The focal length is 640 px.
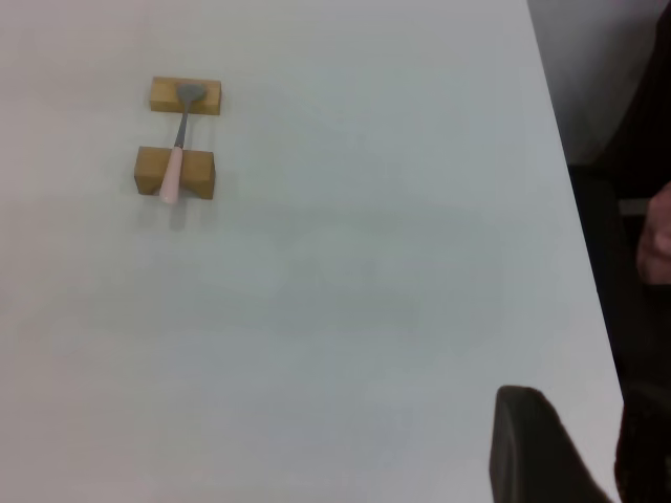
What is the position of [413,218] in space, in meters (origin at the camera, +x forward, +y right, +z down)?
(0.572, 0.075, -0.035)

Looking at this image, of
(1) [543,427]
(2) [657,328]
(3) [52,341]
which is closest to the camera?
(1) [543,427]

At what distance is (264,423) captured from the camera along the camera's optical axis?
0.468 metres

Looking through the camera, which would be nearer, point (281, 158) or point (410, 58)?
point (281, 158)

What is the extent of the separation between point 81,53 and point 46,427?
0.358 metres

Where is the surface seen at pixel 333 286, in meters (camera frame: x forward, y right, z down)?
(0.530, 0.003, 0.025)

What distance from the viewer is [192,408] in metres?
0.468

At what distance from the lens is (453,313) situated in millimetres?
531

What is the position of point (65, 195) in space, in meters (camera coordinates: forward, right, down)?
(0.540, -0.223, -0.052)

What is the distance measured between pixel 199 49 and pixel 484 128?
29.4 cm

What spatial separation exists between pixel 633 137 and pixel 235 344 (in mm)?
787

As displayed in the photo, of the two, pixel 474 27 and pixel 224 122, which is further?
pixel 474 27

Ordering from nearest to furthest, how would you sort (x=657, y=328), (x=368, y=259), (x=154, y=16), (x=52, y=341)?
(x=52, y=341) → (x=368, y=259) → (x=154, y=16) → (x=657, y=328)

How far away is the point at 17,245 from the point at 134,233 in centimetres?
9.0

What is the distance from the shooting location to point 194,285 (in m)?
0.515

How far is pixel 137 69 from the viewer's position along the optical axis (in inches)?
24.24

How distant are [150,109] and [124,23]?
11.4cm

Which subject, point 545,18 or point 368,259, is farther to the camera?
point 545,18

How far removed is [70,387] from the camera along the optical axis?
46.5 centimetres

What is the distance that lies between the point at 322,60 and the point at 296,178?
0.497 feet

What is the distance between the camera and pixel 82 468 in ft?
1.441

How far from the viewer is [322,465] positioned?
1.507ft

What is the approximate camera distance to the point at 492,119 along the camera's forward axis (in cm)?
64.0
